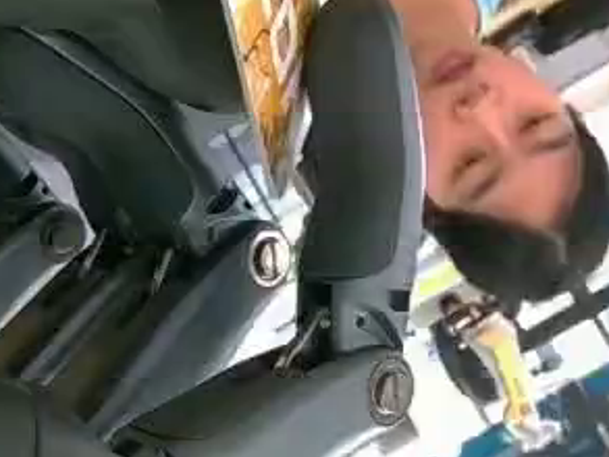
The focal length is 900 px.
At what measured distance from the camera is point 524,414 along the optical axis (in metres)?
2.00

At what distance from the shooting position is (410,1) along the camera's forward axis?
2.689 feet

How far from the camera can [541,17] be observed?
2.85 metres

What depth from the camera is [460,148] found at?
2.470 ft

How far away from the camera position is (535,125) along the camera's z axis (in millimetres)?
746

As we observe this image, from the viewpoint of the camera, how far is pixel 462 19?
2.693ft

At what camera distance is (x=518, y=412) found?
1999 millimetres

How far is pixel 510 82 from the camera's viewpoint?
758 mm
